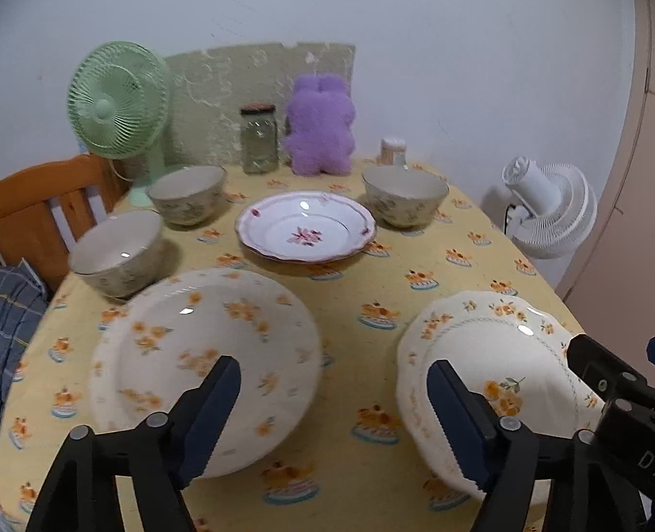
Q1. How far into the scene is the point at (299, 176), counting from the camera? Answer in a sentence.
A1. From the lens, the point at (299, 176) is about 57.2 cm away.

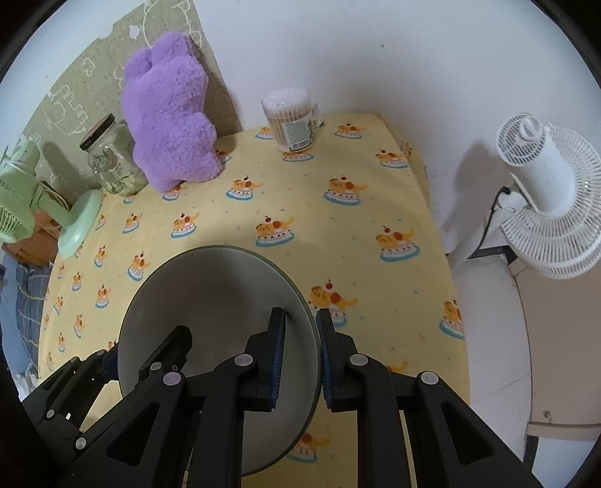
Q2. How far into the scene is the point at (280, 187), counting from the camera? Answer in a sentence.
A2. From the lens, the point at (280, 187) is about 24.7 cm away.

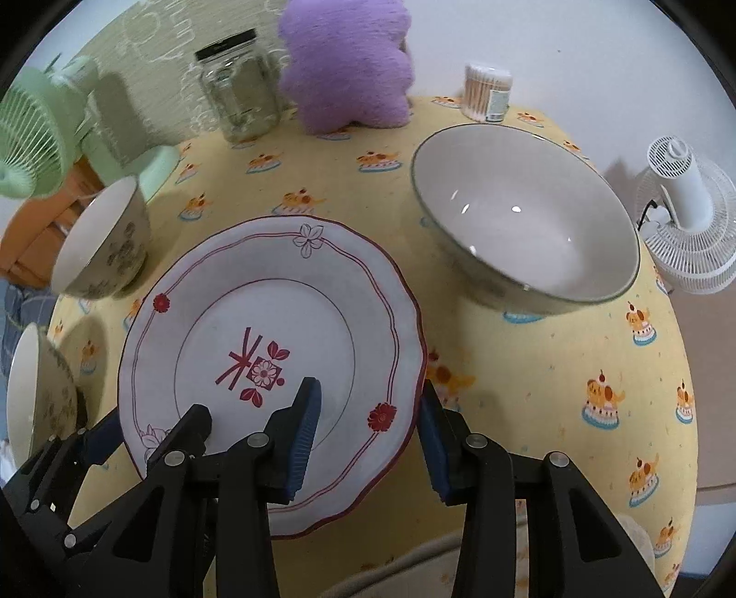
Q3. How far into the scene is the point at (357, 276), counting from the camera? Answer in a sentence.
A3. From the lens, the point at (357, 276) is about 14.1 cm away.

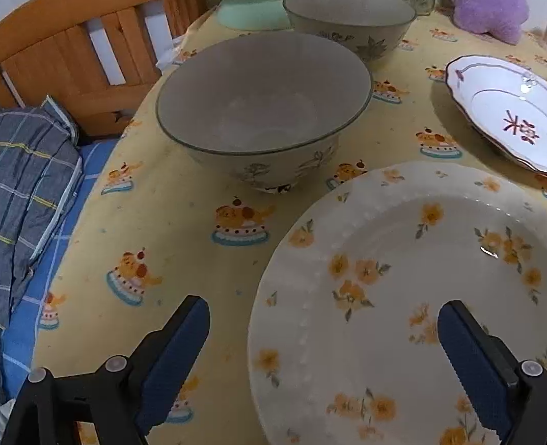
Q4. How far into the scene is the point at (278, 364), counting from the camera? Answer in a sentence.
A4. From the lens, the point at (278, 364) is about 12.7 cm away.

